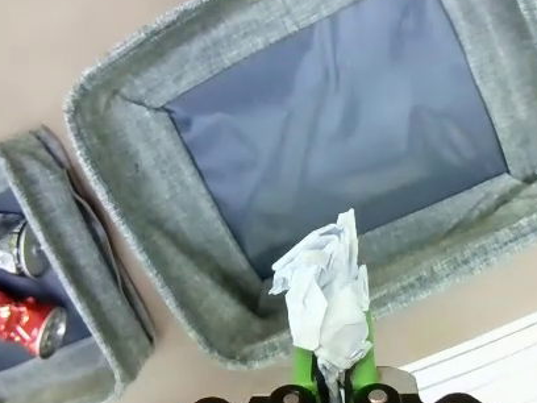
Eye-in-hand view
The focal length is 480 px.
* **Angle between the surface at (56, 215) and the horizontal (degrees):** 84
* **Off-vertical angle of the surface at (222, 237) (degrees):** 63
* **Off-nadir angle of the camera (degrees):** 17
